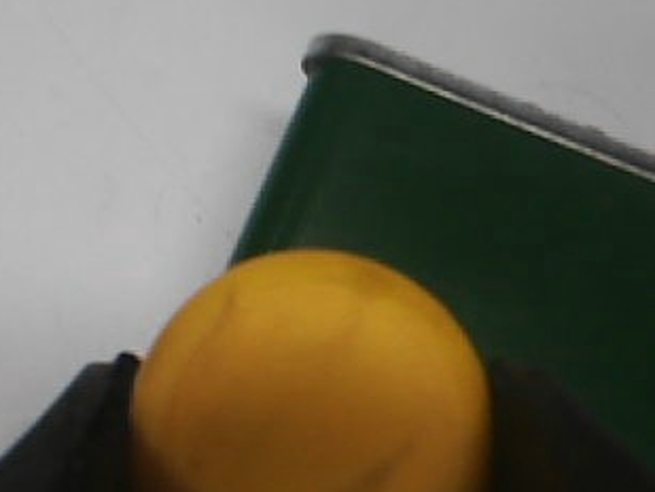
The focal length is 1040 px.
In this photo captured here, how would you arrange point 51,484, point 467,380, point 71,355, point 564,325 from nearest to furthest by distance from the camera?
point 51,484 → point 467,380 → point 564,325 → point 71,355

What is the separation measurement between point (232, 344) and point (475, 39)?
0.18 m

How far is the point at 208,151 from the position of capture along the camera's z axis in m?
0.26

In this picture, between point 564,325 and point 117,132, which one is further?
point 117,132

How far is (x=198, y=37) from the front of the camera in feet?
0.88

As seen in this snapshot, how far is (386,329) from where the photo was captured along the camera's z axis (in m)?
0.12

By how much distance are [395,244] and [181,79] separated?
0.321 feet

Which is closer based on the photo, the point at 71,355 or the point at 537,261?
the point at 537,261

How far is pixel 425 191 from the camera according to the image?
0.20 metres

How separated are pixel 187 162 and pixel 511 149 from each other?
0.10 meters

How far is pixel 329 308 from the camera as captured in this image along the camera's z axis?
11.7cm

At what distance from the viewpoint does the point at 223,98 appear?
0.27 m

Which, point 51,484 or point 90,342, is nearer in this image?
point 51,484

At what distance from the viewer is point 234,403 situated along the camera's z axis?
11.3 centimetres

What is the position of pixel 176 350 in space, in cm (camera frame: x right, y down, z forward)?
(-1.7, 1.2, 11.6)

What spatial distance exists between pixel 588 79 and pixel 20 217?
0.15 metres

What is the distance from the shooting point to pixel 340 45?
20.1 cm

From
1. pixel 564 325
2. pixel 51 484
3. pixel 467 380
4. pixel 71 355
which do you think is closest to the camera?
pixel 51 484

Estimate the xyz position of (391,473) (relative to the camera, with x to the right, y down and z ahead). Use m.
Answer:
(0.007, 0.024, 0.113)

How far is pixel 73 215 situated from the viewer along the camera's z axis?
0.840 feet

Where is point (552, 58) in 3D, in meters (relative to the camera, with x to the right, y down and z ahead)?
(0.061, -0.051, 0.281)

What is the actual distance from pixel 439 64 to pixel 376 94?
0.08m

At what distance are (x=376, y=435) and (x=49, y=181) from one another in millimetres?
166
